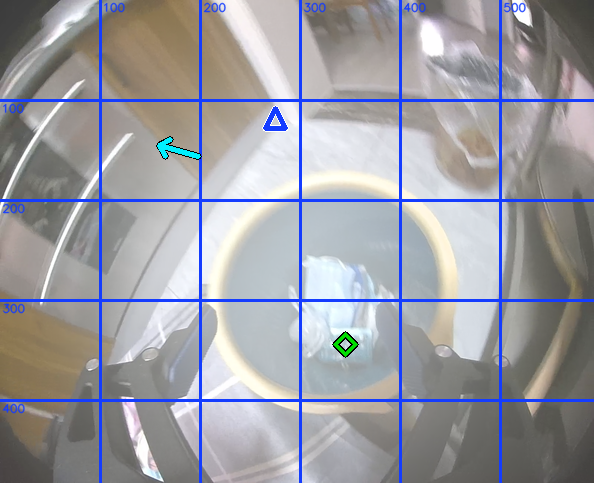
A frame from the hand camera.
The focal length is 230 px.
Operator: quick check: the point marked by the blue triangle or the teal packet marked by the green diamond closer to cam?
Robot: The teal packet marked by the green diamond
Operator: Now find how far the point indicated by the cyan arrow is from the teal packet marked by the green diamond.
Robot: ~658 mm
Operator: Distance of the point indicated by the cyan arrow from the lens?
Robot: ~506 mm
